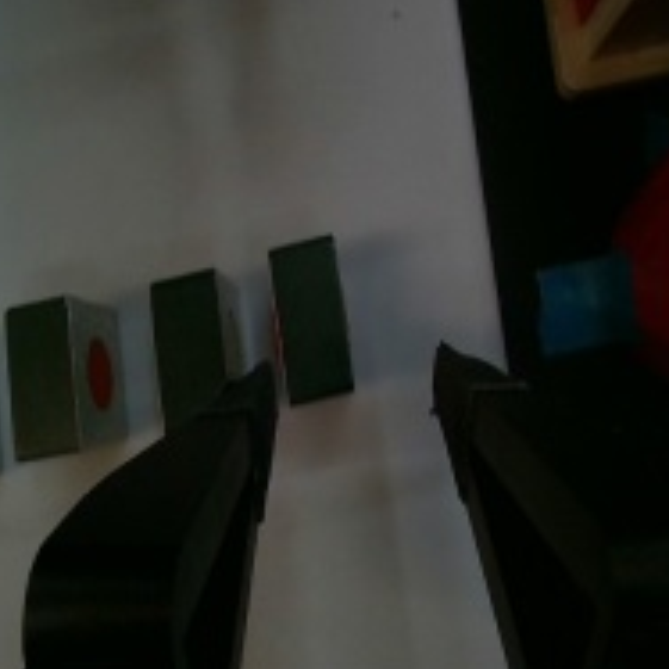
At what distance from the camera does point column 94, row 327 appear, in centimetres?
18.9 cm
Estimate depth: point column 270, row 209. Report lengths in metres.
0.209 m
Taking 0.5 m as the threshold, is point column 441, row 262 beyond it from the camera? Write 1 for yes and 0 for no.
0
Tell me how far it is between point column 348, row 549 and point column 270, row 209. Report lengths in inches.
3.8 in
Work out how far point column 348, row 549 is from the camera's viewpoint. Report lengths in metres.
0.201 m
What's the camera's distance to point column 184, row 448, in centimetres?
9.8 cm
